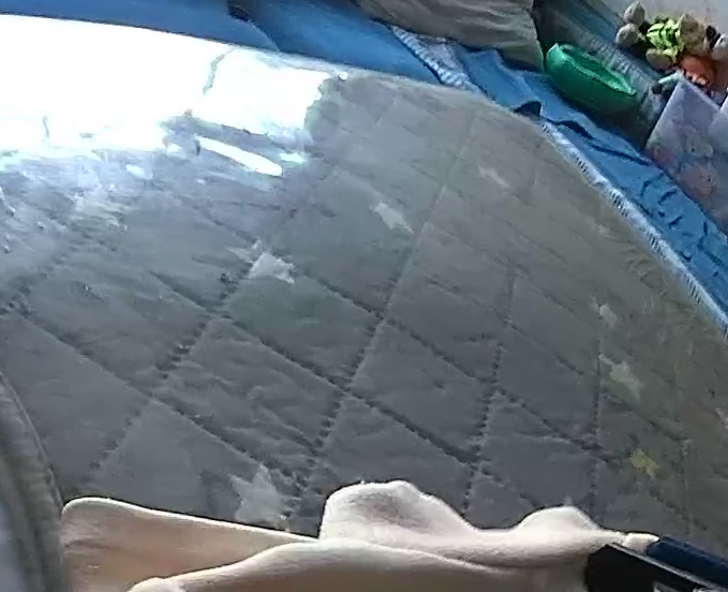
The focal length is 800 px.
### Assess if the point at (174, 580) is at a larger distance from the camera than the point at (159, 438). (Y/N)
N.

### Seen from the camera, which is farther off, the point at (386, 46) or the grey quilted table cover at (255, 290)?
point at (386, 46)

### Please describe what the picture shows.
The picture shows a grey quilted cover with a star pattern under bright light, with pale, smooth shapes along the bottom edge and blue fabric, a green bowl-like object and some other colourful items near the top.

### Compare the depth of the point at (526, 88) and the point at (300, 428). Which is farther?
point at (526, 88)

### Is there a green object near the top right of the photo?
Yes, there is a green object near the top right of the photo.

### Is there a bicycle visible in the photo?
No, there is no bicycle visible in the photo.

